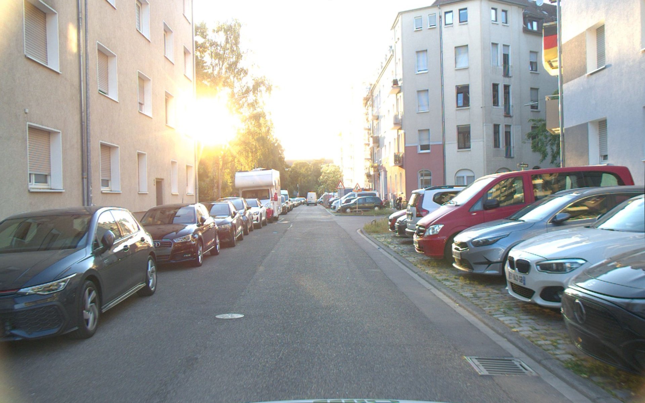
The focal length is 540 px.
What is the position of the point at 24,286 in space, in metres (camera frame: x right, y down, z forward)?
(-3.02, 0.84, 5.40)

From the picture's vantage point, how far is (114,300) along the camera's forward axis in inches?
275

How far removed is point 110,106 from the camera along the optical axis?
60.4 ft

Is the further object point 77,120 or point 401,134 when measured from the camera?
point 401,134

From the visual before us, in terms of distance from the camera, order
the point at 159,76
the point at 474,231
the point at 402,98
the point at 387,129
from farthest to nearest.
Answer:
the point at 387,129, the point at 402,98, the point at 159,76, the point at 474,231

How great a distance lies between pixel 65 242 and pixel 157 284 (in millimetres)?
2466

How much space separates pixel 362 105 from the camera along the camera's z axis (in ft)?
250

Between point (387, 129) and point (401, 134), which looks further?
point (387, 129)

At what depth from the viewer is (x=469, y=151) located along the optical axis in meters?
48.0

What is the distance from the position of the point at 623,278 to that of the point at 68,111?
14772mm

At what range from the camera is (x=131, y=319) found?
684cm

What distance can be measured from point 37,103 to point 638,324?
13.8 meters

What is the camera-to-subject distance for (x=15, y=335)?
208 inches

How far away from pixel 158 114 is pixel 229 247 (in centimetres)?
1038

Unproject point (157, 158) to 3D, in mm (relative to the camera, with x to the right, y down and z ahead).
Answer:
(-7465, -1657, 23749)

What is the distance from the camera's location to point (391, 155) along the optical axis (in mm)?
53521

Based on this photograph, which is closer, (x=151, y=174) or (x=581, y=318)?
(x=581, y=318)

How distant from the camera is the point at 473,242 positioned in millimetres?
9223

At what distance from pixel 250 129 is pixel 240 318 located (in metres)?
39.9

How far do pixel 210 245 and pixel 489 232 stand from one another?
8.40m

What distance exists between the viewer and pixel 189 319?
667cm

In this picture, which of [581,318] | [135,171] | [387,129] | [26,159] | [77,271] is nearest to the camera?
[581,318]

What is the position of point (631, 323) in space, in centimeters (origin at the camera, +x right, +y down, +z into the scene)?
(225, 89, 402)
